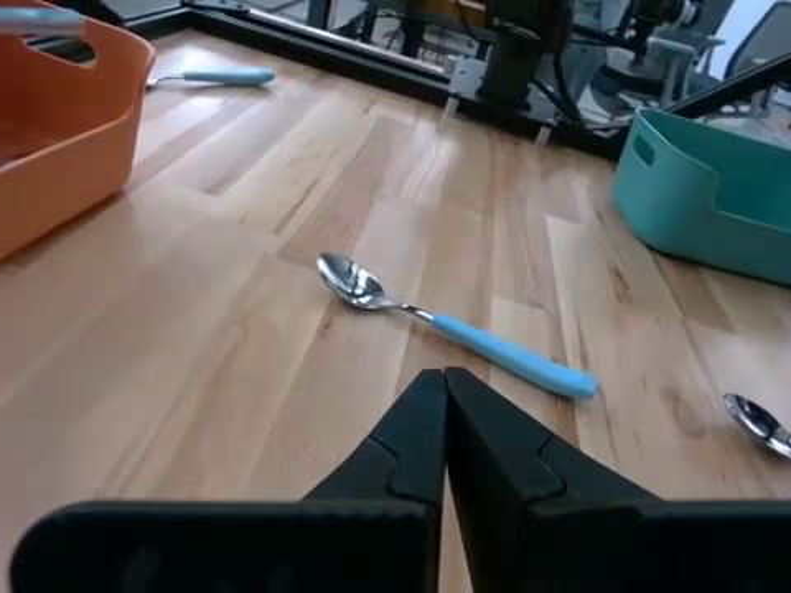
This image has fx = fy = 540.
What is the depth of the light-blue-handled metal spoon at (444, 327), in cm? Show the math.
Real span: about 15.2 cm
Opposite edges: (316, 266), (588, 396)
Apparent span = sqrt((588 - 316)^2 + (396 - 266)^2) = 301 px
Distance from the camera = focal length * real span / apparent span = 540 * 15.2 / 301 = 27.3 cm
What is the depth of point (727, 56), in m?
3.618
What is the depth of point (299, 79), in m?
0.553
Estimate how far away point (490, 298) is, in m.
0.320
